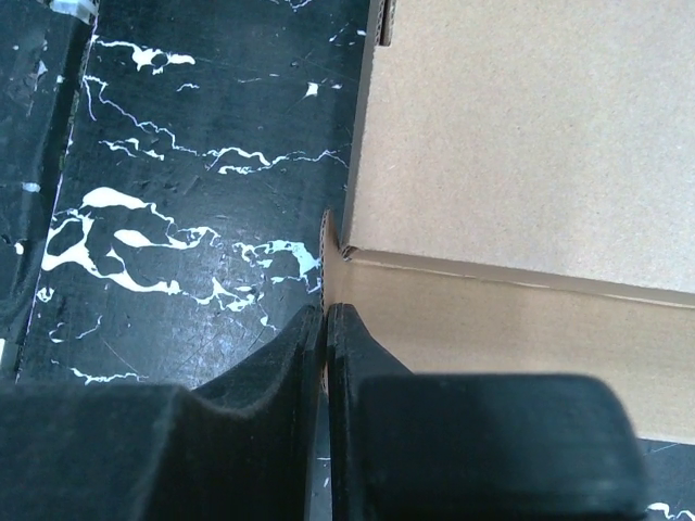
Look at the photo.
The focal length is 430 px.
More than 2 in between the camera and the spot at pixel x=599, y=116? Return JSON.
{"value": true}

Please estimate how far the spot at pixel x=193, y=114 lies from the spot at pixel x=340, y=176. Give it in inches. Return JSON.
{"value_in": 2.7}

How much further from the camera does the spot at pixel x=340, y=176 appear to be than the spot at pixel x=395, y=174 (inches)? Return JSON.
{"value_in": 2.3}

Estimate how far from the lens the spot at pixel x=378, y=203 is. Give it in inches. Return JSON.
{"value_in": 5.0}

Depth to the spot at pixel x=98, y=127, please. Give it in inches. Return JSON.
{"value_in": 7.1}

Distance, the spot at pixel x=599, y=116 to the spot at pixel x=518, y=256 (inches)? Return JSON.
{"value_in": 2.0}

